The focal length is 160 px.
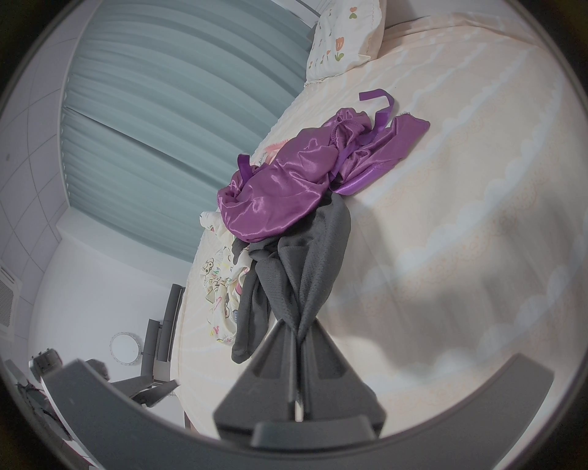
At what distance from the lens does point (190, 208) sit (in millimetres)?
1688

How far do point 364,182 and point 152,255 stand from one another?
306.3 centimetres

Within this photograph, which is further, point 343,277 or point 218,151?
point 218,151

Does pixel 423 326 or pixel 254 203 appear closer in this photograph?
pixel 423 326

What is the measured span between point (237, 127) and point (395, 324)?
1509 millimetres

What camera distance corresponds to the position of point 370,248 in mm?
131

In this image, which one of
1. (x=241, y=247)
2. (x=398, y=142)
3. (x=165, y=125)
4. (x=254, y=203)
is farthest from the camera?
(x=165, y=125)

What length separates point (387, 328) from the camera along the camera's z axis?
3.68 inches

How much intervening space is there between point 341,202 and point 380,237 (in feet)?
0.15

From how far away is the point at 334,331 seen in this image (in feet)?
0.41

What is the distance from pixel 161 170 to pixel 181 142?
0.42 m

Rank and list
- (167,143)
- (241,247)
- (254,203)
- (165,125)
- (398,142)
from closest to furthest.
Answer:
(398,142)
(254,203)
(241,247)
(165,125)
(167,143)

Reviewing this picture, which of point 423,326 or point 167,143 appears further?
point 167,143

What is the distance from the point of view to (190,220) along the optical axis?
6.022ft

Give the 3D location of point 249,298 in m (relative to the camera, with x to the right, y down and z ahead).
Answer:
(-0.056, 0.081, 0.191)

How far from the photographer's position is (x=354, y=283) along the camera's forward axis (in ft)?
0.43

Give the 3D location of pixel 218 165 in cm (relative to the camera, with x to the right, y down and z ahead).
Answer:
(-71.9, -66.1, 135.6)

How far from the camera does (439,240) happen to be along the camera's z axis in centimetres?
8.8

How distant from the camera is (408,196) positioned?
119mm

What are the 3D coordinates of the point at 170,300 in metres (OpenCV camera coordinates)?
(-1.891, 1.007, 1.958)

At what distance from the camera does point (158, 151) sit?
112.0cm

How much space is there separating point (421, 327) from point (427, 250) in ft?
0.17

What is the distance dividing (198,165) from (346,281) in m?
1.68
